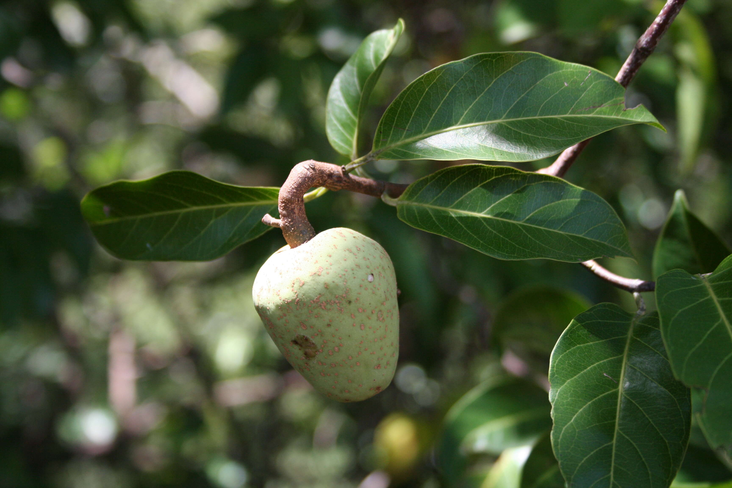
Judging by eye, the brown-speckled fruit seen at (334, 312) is 266mm from the camera.
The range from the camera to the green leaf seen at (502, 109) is 284mm.
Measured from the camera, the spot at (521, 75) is 281mm away.
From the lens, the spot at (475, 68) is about 285mm away.
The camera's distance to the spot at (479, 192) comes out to 287mm.
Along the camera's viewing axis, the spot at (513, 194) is 283mm out.
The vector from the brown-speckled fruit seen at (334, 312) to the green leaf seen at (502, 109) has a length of 114mm.
